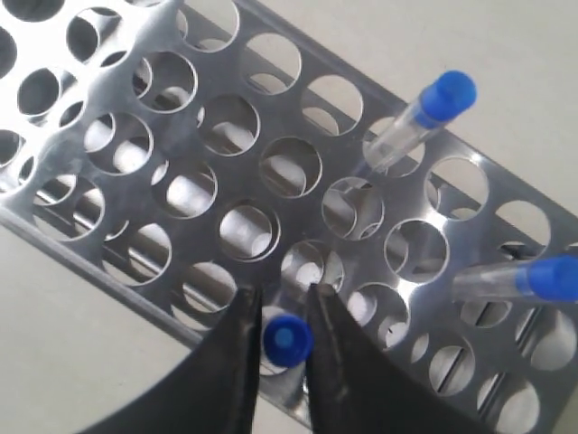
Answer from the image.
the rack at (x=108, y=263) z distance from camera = 5.9in
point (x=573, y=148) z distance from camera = 10.0in
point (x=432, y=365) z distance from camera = 6.1in
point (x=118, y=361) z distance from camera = 8.8in
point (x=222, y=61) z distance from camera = 6.1in
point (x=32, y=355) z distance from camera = 8.7in
